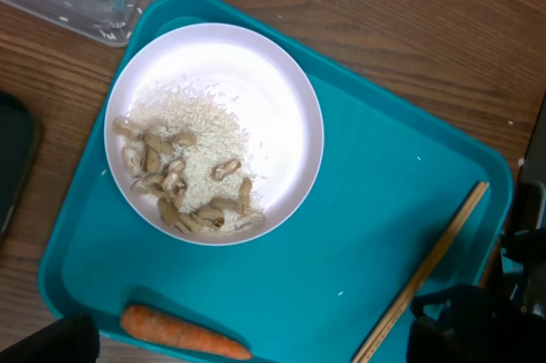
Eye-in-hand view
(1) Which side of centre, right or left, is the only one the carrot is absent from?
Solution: Right
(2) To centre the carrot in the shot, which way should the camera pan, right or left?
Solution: Left
